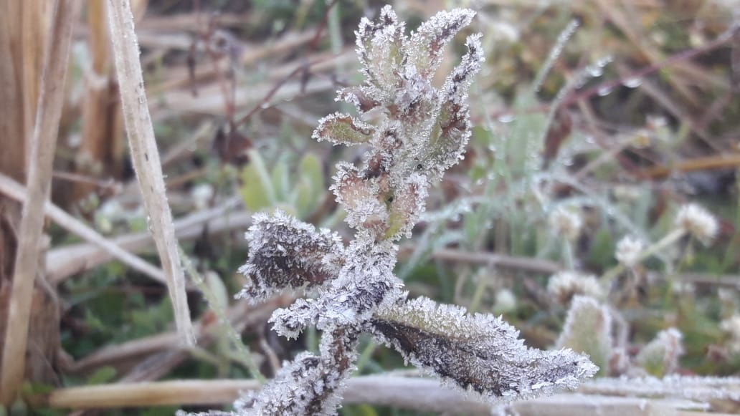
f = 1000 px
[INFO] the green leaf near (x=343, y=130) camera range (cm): 13.2
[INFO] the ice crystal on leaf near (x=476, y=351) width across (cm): 1.0
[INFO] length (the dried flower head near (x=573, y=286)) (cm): 1.1
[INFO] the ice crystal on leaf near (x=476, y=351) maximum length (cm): 3.0
